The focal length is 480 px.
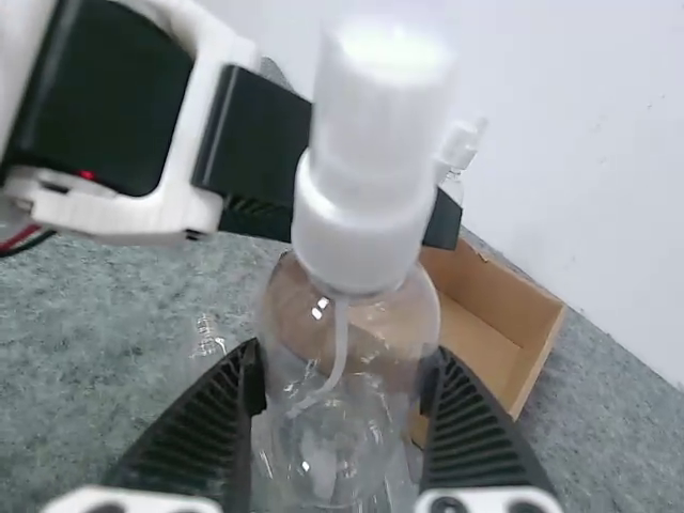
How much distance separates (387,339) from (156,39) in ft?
0.26

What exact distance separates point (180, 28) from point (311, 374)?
82 mm

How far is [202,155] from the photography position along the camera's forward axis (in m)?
0.10

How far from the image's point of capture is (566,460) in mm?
296

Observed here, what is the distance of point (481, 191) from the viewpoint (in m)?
0.50

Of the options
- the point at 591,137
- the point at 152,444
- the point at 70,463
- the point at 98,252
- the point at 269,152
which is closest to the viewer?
the point at 152,444

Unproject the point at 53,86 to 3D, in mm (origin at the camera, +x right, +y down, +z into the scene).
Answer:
(-53, -30, 86)

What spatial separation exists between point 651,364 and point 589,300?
7.3cm

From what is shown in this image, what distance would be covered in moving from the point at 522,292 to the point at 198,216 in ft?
1.00

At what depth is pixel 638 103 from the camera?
39.6 centimetres

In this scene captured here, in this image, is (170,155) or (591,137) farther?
(591,137)

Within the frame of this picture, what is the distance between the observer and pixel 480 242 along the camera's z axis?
504 millimetres

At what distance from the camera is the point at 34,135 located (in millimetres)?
85

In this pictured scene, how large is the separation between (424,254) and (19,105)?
331 millimetres

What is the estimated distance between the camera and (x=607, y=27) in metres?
0.40

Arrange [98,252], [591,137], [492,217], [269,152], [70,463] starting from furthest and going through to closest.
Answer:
[492,217] > [591,137] > [98,252] > [70,463] > [269,152]

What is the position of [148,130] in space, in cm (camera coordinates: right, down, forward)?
(-4.1, -2.6, 9.8)

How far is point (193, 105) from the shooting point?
101 mm

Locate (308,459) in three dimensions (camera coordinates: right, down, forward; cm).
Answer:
(-1.2, 5.3, 12.8)

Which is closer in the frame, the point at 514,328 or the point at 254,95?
the point at 254,95

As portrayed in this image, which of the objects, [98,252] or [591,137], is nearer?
[98,252]

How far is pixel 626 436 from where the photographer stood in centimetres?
33.4

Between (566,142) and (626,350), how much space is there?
19.3cm
